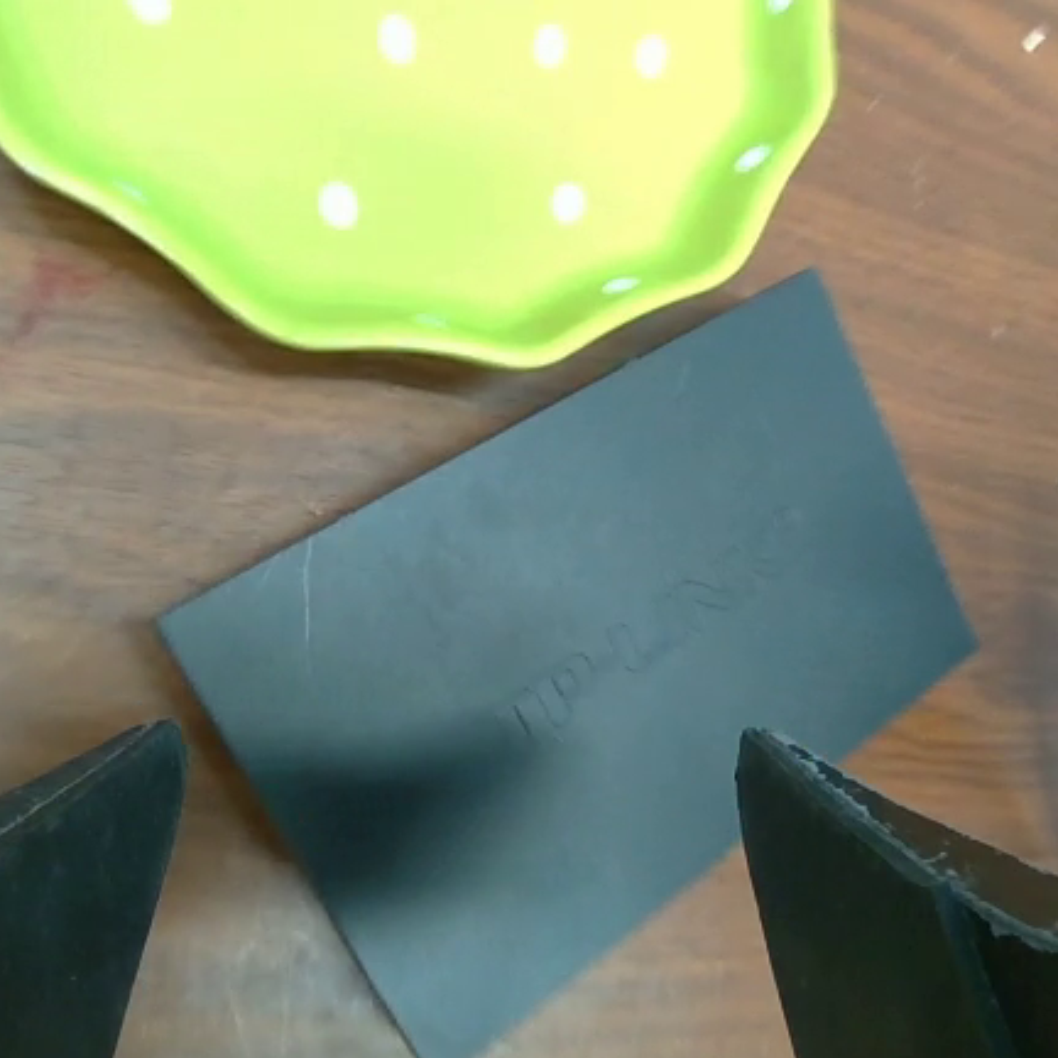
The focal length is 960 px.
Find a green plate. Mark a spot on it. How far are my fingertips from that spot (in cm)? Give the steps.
Where the fingertips would meet: at (457, 753), depth ≈ 14.8 cm
Green plate: at (486, 182), depth ≈ 19.8 cm
Ahead = object depth − fingertip depth = 19.8 − 14.8 = 5.0 cm
Right of the fingertips ≈ 0.3 cm
Down from the fingertips ≈ -11.1 cm
Straight-line distance = √(ahead² + right² + down²) = √(5.0² + 0.3² + (-11.1)²) = 12.2 cm
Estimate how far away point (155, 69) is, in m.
0.174
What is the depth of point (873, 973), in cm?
9.6
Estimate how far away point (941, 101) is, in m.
0.261
